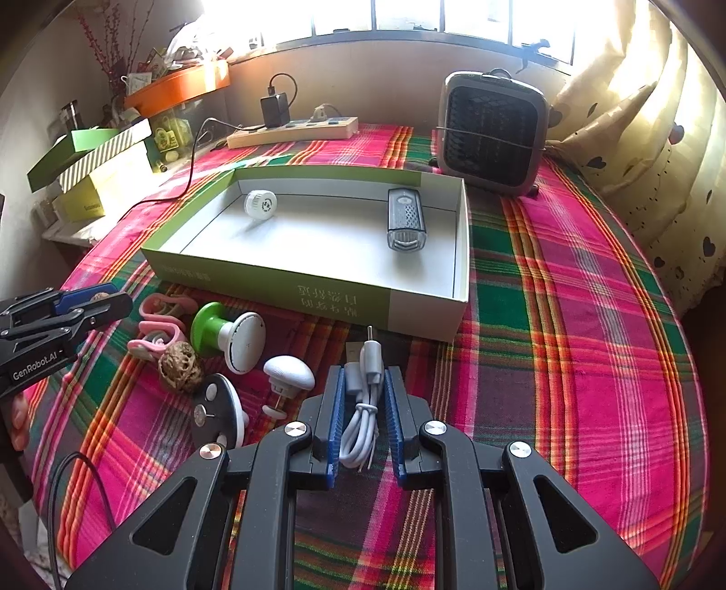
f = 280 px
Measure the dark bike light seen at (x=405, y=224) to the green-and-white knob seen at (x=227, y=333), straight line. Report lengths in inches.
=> About 5.3 in apart.
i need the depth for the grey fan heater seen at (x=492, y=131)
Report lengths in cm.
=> Depth: 21.9 cm.
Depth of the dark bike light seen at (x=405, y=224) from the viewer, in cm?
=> Approximately 18.6 cm.
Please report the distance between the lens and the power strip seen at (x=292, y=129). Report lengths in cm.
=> I'd estimate 41.0 cm.
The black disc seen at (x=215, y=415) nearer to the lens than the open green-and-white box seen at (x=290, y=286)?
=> Yes.
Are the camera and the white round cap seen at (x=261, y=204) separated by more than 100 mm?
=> Yes.
